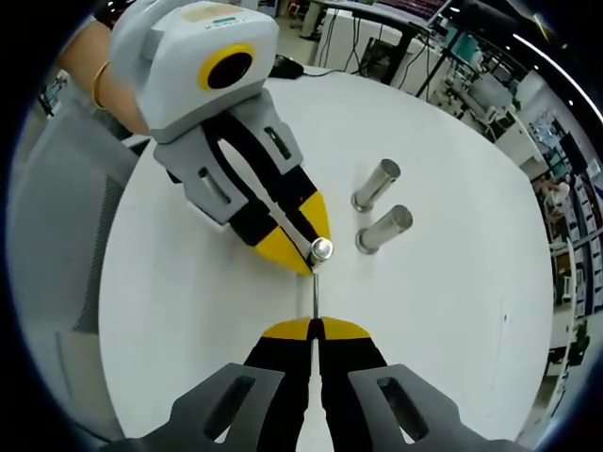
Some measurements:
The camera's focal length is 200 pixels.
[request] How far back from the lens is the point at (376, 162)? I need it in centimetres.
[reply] 23.3 centimetres
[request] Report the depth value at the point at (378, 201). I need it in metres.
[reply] 0.212 metres
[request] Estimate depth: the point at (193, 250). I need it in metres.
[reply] 0.161 metres
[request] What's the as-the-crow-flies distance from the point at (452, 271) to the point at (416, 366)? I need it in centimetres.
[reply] 12.3 centimetres
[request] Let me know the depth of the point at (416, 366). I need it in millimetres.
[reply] 155 millimetres
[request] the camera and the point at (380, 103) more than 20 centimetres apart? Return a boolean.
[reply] true
